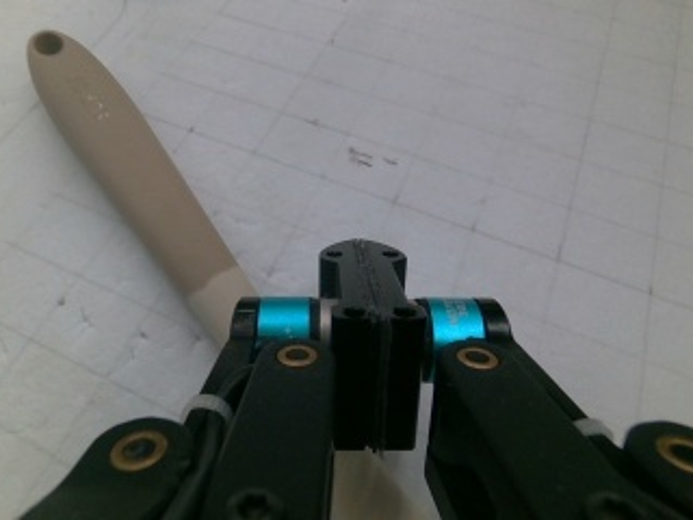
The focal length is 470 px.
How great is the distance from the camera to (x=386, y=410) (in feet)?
0.246

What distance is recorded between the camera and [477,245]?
13.5cm

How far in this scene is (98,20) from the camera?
0.585ft

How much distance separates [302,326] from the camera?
0.244ft

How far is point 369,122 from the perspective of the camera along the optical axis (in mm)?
157

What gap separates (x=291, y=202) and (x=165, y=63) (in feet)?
0.261

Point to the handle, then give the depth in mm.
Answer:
(135, 180), 127 mm

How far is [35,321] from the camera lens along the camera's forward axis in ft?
0.382

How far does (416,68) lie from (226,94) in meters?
0.069

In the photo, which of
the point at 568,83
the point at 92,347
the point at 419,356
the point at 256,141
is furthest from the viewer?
the point at 568,83

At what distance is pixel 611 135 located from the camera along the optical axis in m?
0.159

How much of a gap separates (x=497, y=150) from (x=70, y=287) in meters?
0.134

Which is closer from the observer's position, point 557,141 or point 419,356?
point 419,356

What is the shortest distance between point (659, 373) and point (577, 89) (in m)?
0.101

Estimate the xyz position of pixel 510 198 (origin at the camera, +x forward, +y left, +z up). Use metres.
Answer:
(0.144, -0.049, 0.019)

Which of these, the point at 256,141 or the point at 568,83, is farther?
the point at 568,83

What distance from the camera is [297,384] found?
0.196ft

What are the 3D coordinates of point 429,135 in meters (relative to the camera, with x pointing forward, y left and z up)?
(0.156, -0.027, 0.041)
